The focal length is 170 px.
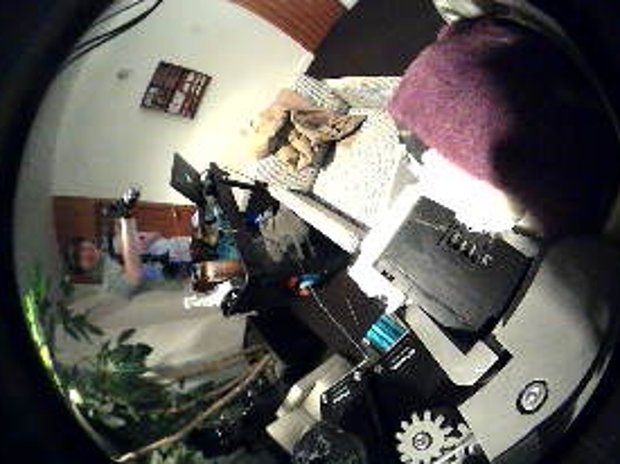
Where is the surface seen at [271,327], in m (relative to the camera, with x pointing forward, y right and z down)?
(1.369, -0.346, 0.839)

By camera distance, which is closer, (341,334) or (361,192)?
(361,192)

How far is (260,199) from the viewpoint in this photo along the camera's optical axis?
2.303 metres

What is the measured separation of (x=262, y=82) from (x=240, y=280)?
2.396 m

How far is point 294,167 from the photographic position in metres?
0.835

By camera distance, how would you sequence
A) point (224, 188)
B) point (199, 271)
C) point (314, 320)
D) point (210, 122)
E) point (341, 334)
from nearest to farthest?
point (199, 271)
point (224, 188)
point (341, 334)
point (314, 320)
point (210, 122)

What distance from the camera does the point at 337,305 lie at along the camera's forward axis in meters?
1.294

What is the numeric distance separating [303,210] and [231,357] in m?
1.235

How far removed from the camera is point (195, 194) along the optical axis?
80.0 cm

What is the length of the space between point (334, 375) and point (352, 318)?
435mm

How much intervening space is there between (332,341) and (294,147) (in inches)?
57.24

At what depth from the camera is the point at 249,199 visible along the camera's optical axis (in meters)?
2.544

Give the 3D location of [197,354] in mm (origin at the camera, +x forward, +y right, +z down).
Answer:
(1322, -1187, 1259)

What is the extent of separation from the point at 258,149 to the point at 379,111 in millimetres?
663

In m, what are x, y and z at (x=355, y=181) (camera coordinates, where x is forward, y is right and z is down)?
(0.836, 0.230, -0.262)

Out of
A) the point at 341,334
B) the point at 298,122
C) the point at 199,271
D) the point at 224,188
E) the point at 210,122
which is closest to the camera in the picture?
the point at 199,271

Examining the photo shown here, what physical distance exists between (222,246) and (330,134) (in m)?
0.842

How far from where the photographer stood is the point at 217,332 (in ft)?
5.593

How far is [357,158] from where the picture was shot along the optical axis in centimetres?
82.9

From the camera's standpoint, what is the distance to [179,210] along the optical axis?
1825 millimetres

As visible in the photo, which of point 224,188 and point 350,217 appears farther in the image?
point 224,188

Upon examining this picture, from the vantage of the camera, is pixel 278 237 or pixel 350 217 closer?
pixel 350 217

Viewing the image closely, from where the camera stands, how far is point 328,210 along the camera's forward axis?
0.887 metres
